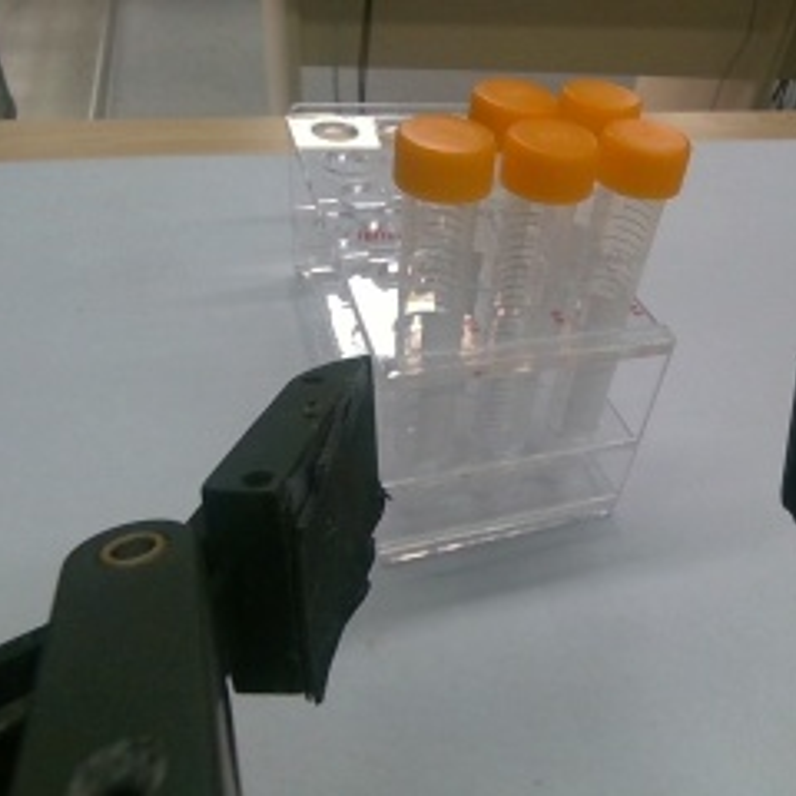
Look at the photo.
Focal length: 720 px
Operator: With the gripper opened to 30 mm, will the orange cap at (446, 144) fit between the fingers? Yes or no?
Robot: Yes
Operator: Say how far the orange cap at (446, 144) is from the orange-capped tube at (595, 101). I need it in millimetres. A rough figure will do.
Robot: It's about 50 mm.
